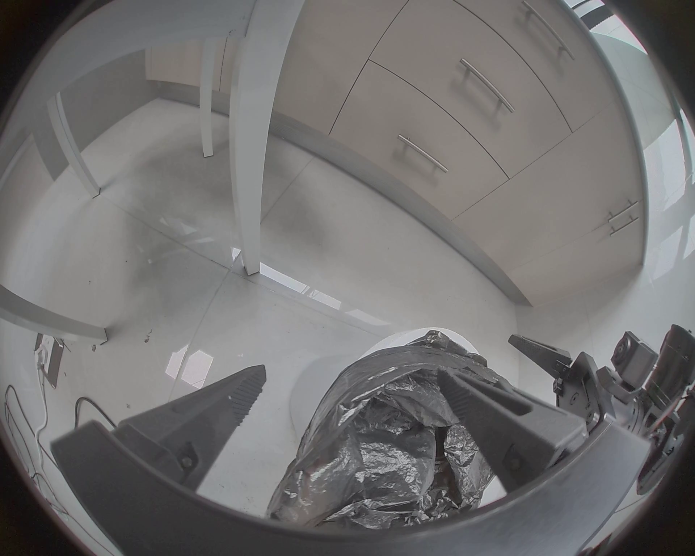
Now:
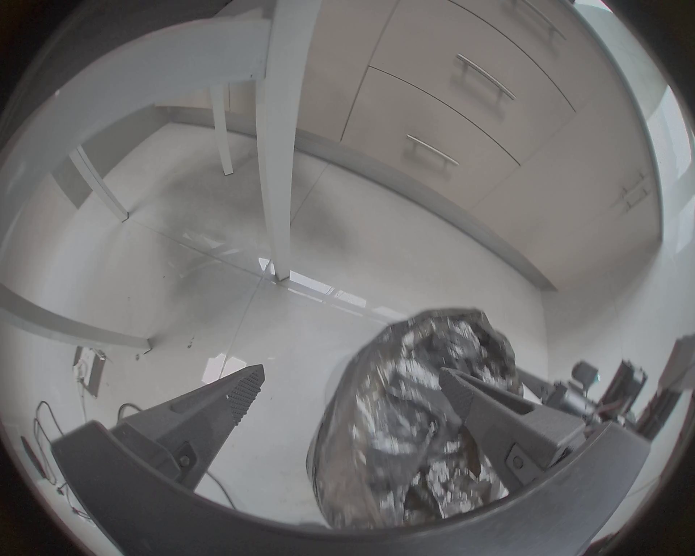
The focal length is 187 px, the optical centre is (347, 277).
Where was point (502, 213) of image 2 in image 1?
[485, 224]
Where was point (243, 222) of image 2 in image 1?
[217, 208]
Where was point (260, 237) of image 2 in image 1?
[232, 226]
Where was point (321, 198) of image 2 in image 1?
[303, 191]
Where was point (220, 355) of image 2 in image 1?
[181, 351]
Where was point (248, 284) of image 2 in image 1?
[214, 276]
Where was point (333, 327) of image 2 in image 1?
[303, 328]
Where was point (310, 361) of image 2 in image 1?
[276, 364]
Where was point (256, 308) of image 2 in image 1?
[221, 302]
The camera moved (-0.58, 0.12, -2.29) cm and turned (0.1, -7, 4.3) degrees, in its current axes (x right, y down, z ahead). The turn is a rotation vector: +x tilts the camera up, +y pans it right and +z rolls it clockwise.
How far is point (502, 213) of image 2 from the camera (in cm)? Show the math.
Match in image 1: (485, 224)
Lens distortion: too large to triangulate
Depth by eye ≈ 47.3 cm
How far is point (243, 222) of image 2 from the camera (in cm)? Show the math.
Match in image 1: (217, 208)
Lens distortion: too large to triangulate
Depth by eye ≈ 40.6 cm
